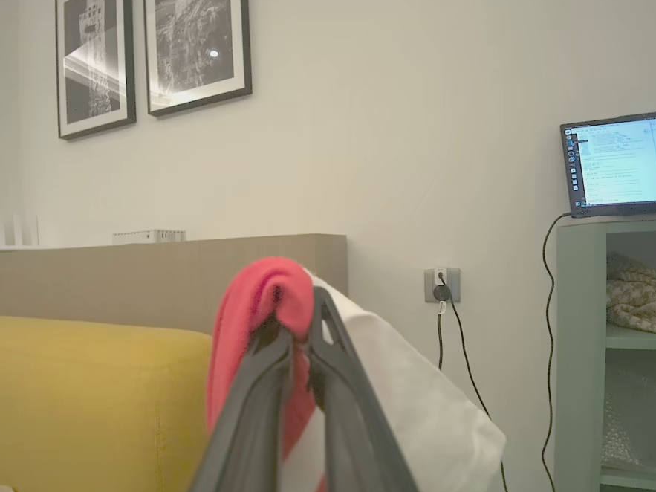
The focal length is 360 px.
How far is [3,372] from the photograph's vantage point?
28.62 inches

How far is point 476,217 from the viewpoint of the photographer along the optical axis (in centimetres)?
96.3

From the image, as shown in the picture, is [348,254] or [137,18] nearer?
[348,254]

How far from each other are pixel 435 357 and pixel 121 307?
90.5 cm

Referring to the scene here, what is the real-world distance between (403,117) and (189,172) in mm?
736

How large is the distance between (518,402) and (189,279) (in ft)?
2.950

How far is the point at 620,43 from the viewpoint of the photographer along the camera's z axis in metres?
0.870

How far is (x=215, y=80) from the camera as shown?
3.927 ft

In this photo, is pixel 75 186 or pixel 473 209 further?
pixel 75 186

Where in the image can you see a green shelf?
(579, 340)

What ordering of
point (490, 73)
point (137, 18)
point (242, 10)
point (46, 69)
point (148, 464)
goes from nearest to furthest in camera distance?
point (148, 464)
point (490, 73)
point (242, 10)
point (137, 18)
point (46, 69)

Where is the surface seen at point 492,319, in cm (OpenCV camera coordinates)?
(41.6, 18.7, 94.7)

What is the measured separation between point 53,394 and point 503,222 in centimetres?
108.5

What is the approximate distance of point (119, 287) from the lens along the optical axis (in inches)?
39.82

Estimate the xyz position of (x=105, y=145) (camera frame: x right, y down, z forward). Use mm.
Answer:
(-892, -407, 1397)

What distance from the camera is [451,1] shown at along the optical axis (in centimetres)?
98.8

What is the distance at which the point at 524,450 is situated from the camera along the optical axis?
3.004 ft

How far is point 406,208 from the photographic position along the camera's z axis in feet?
3.347
